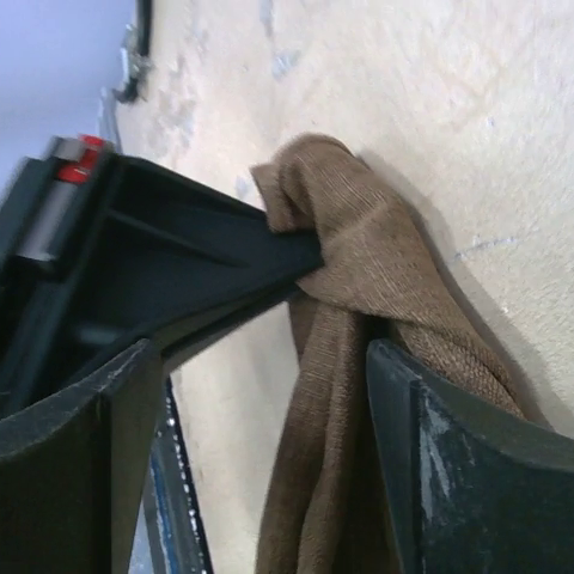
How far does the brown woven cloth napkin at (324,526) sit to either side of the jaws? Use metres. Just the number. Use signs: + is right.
0.019

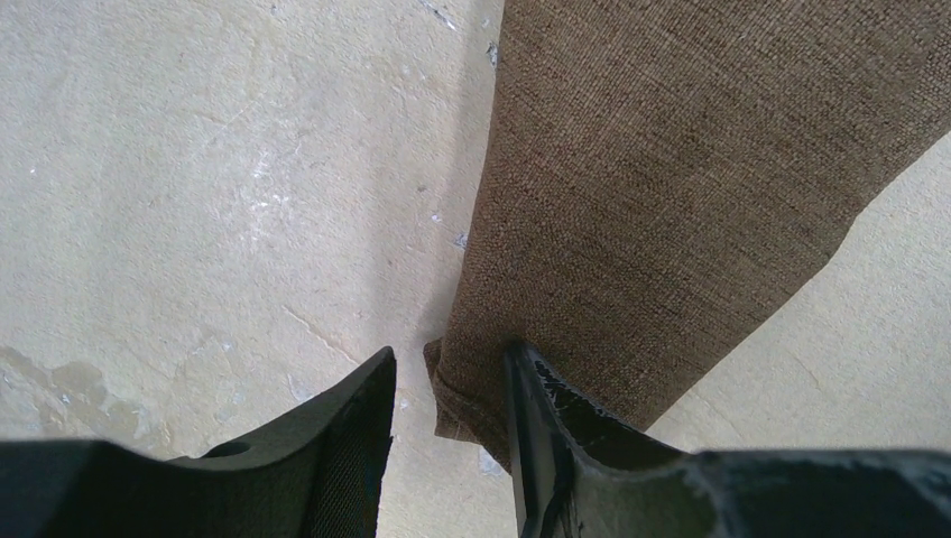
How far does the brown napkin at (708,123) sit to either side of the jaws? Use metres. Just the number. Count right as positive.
0.057

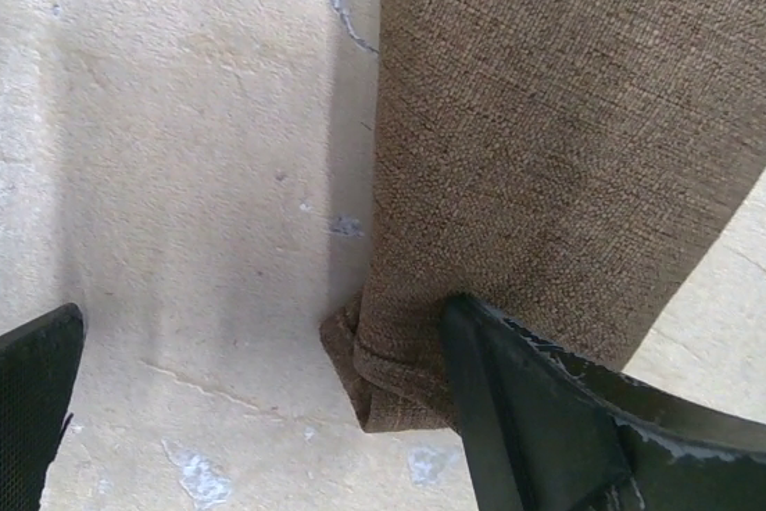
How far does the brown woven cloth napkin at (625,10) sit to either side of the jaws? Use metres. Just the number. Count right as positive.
0.083

